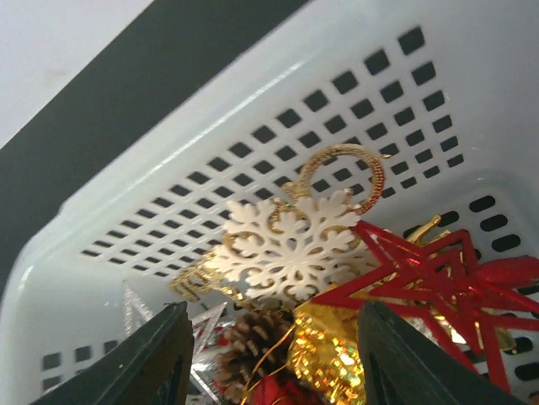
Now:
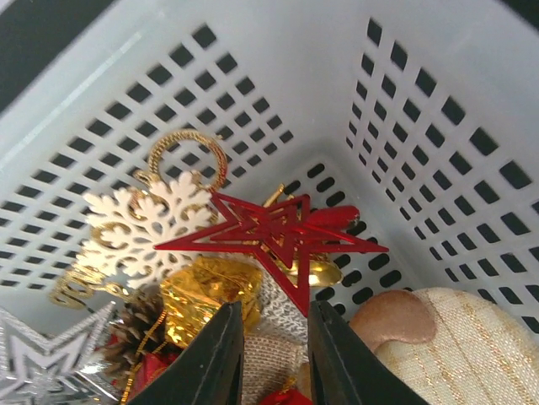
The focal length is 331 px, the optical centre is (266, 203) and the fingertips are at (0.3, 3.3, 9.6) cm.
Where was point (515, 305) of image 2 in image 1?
out of view
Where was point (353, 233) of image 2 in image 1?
[526, 291]
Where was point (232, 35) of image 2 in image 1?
[444, 42]
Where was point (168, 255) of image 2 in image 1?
[295, 271]
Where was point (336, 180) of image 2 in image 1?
[510, 220]
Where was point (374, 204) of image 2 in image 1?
out of view
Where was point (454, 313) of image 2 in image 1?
out of view
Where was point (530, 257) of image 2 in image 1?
out of view
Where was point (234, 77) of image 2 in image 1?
[426, 90]
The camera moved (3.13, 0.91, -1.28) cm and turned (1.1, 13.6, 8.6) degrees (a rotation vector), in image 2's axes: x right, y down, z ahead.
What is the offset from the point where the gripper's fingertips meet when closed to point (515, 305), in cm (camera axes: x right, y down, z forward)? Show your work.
Match in image 1: out of view, so can't triangulate
Estimated depth ≈ 10.3 cm
Right of the camera ≈ 7.9 cm
Down from the camera ≈ 3.2 cm
From the fingertips = (right, down, depth) − fingertips = (7.9, 3.2, 10.3) − (0.3, 3.3, 9.6) = (7.6, -0.1, 0.7) cm
Between the fingers? no
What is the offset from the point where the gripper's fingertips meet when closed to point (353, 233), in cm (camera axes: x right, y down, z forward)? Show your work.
Match in image 1: (526, 291)
Lens distortion: small
Without the rotation = (526, 291) rotated by (-1.1, -13.6, -8.6) degrees = (427, 256)
Shift in x = 427 − 353 = 74 px
Pixels from centre = 427 − 266 = 161 px
Depth = (focal length × move right − pixels from centre × move ahead) / shift = (331 × 3.13 − 161 × (-1.28)) / 74 = (1036.03 − (-206.08)) / 74 = 1242.11 / 74 = 16.8 cm
Right of the camera = (x − centre x) × depth / focal length = (353 − 266) × 16.8 / 331 = 4.4 cm
Down from the camera = (y − centre y) × depth / focal length = (233 − 203) × 16.8 / 331 = 1.5 cm
From the fingertips = (right, down, depth) − fingertips = (4.4, 1.5, 16.8) − (0.3, 3.3, 9.6) = (4.1, -1.8, 7.2) cm
Between the fingers? no
